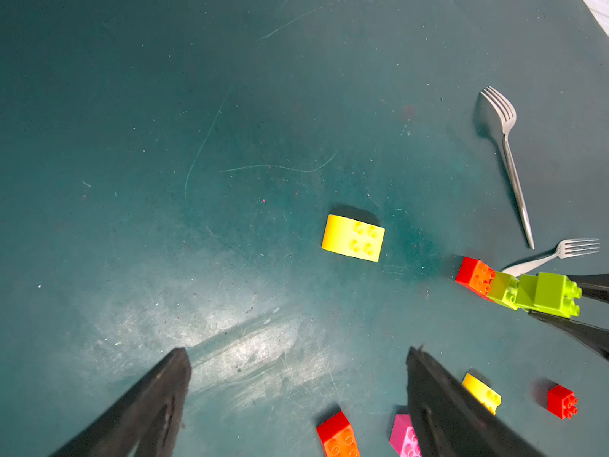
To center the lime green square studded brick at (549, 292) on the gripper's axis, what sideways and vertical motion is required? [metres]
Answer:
The gripper should go 0.235 m right and 0.077 m down.
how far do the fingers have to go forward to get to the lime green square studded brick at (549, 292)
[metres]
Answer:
0.124 m more.
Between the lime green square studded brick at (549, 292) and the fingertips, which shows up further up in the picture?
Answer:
The lime green square studded brick at (549, 292) is further up in the picture.
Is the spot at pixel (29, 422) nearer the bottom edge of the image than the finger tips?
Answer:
Yes.
